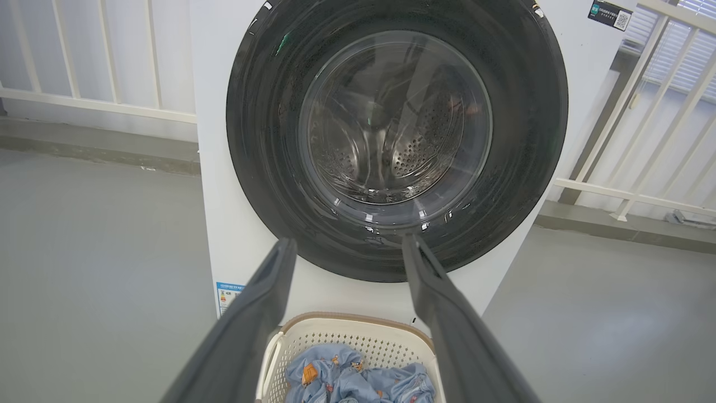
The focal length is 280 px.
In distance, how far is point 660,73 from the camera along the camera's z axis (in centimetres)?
99.0

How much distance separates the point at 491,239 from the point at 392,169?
187 mm

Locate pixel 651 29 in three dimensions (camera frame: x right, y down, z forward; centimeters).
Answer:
(105.1, -58.6, 91.6)

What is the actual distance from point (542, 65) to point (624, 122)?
3.894 ft

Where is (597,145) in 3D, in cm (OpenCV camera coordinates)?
(101.4, -20.5, 114.2)

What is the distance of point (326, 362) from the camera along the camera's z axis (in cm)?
45.9

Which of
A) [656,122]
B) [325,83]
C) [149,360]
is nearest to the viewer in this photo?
[325,83]

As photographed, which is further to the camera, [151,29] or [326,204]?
[151,29]

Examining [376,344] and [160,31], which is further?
[160,31]

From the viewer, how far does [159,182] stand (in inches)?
40.51

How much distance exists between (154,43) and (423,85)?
42.62 inches

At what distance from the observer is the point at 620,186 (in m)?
1.221

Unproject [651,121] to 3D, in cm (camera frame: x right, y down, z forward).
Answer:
(120.6, -29.8, 107.8)

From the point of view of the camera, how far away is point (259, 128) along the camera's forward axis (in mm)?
371

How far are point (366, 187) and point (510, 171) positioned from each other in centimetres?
21.5

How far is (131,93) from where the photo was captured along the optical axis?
106.4 cm

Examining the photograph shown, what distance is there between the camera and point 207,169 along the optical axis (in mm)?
412

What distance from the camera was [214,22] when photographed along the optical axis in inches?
12.87

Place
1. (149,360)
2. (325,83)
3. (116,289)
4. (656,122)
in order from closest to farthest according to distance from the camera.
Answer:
(325,83)
(149,360)
(116,289)
(656,122)

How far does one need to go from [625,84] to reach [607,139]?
8.98 inches

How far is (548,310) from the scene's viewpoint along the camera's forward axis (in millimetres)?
767

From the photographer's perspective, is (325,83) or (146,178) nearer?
(325,83)

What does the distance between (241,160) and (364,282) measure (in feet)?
1.008
